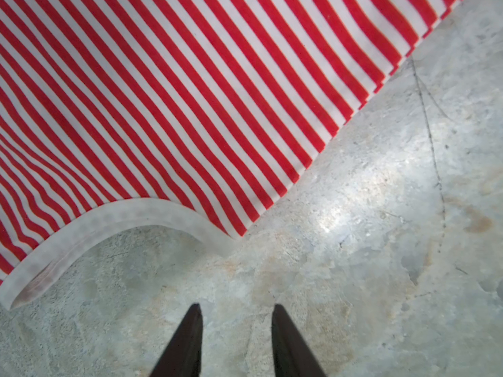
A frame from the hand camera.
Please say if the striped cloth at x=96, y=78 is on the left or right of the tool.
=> left
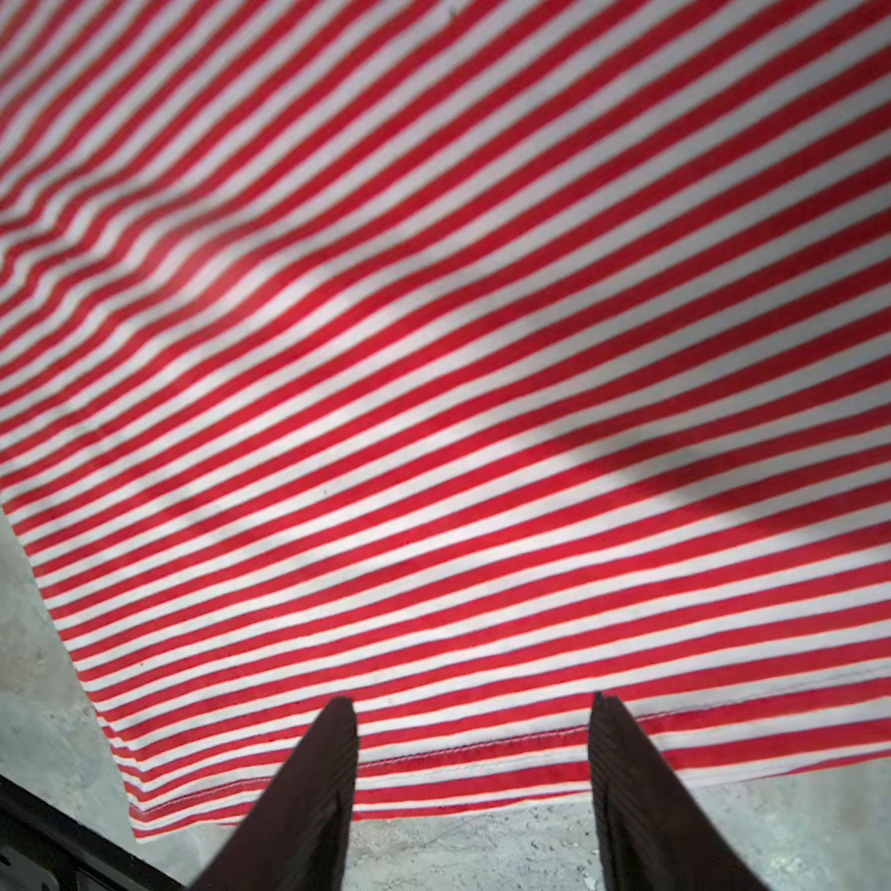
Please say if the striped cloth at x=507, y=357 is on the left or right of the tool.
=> right
